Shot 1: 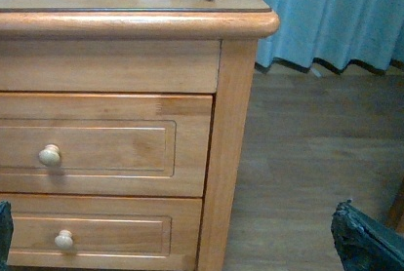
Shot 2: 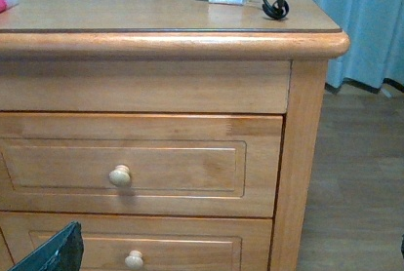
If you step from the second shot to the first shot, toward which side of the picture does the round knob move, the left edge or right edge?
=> left edge
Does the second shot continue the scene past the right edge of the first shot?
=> no
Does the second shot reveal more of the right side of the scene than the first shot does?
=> no
